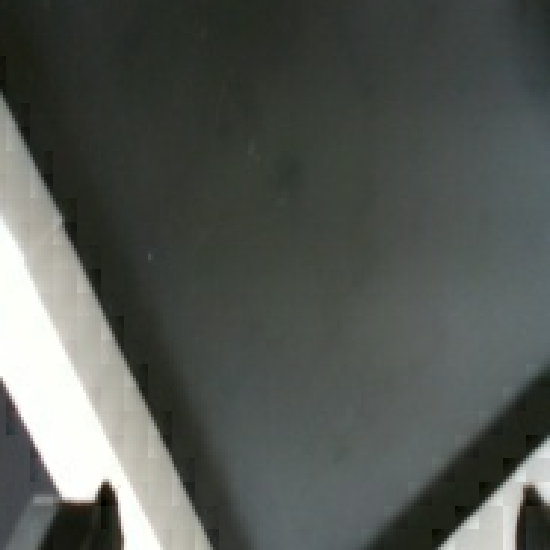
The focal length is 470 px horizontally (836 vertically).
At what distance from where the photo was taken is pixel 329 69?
166 millimetres

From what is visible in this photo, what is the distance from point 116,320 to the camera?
0.180 m

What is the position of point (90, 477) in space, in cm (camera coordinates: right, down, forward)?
(-6.2, 3.9, 16.1)

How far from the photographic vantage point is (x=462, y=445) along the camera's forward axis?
19.2cm

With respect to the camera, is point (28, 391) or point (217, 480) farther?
point (217, 480)

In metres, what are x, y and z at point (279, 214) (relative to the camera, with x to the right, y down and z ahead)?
(0.002, -0.013, 0.175)

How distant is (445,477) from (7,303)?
167 mm

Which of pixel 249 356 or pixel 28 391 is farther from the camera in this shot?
pixel 249 356

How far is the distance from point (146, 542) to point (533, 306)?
156mm

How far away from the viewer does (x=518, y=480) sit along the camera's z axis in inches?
7.51

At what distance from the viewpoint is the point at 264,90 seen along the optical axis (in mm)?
167

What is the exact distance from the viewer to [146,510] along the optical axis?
6.50 inches

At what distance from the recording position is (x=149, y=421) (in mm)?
184

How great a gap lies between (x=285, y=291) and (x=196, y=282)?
34 mm

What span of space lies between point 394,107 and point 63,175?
12.0cm

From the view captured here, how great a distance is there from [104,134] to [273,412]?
86 mm

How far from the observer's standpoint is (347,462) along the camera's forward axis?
19.2cm

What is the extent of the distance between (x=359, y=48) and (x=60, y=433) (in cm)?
12.6

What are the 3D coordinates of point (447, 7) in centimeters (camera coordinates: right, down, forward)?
(6.1, -5.3, 16.4)

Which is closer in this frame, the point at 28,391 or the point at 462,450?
the point at 28,391

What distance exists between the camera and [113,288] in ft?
0.585
